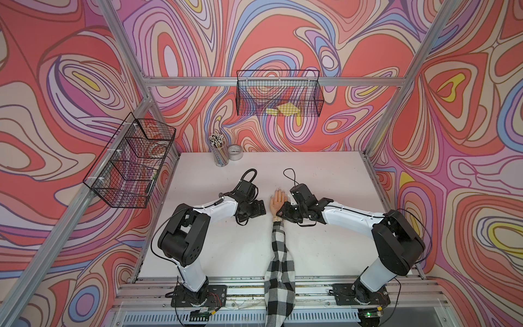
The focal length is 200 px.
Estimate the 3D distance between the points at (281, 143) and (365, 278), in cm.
81.3
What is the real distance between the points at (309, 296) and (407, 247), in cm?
44.8
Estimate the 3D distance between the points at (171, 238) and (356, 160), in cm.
108.9
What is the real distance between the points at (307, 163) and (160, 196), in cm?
85.3
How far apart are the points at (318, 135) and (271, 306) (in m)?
0.891
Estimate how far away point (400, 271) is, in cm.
46.2
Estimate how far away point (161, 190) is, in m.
1.097
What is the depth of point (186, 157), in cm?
125.2
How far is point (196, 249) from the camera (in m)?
0.493
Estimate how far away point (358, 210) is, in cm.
56.4
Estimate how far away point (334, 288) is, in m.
0.762
